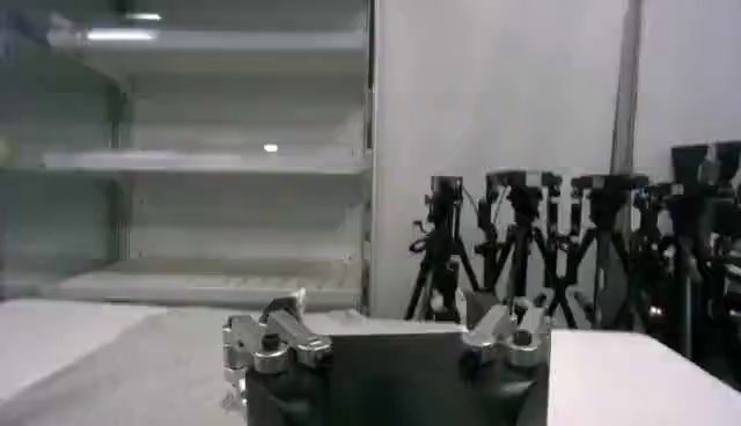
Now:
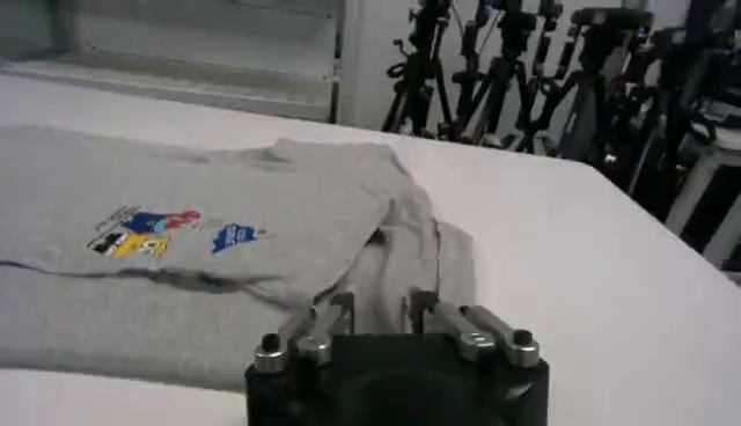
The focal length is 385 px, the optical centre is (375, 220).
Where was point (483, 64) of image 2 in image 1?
[500, 233]
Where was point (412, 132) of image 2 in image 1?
[444, 305]
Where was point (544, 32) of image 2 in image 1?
[550, 199]
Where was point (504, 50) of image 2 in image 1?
[517, 218]
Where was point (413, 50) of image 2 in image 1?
[432, 227]
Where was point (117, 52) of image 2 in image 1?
[160, 255]
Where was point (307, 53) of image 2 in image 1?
[333, 239]
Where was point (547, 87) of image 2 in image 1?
[565, 245]
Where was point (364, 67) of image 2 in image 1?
[386, 245]
